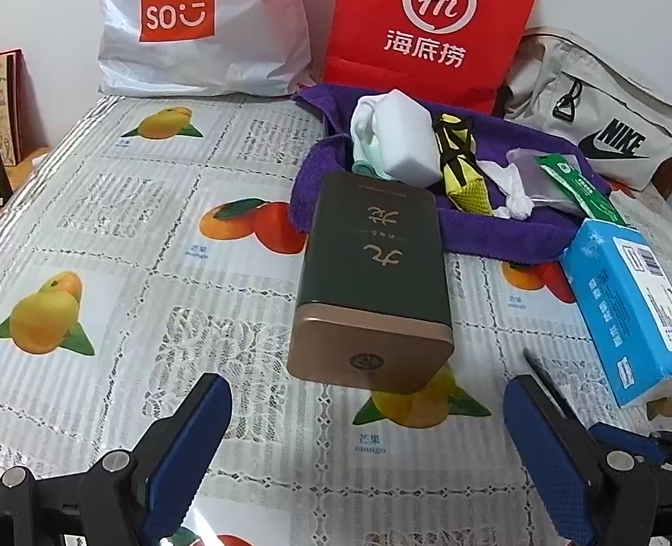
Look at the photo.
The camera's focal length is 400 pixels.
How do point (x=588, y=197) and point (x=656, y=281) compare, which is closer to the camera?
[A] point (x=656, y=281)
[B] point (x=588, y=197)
A
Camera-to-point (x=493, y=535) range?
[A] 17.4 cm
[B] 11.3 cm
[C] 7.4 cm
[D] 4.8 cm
A
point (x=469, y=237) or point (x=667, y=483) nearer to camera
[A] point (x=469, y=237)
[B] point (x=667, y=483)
B
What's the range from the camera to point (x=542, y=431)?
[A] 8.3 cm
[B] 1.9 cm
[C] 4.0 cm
A
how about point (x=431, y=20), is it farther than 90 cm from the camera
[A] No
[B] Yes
A
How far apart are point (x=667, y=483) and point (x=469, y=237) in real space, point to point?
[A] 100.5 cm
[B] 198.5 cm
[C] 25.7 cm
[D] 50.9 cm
C
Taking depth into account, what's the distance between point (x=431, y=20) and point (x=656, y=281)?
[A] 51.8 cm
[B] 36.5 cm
B
